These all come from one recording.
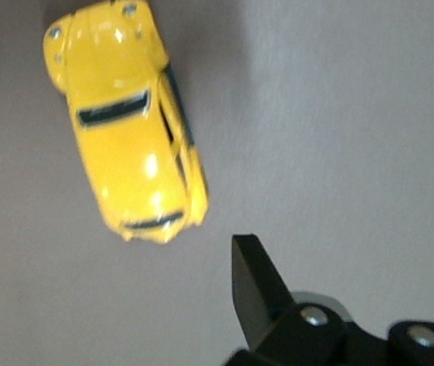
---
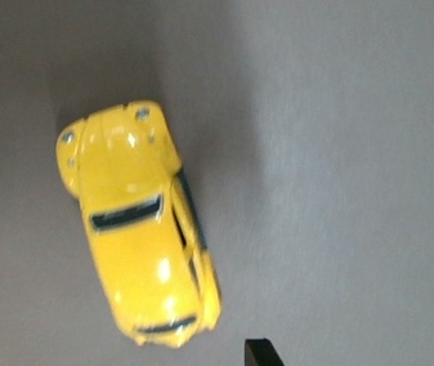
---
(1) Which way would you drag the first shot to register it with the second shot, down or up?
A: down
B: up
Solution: A: down
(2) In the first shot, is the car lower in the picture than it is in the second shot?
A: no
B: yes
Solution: A: no
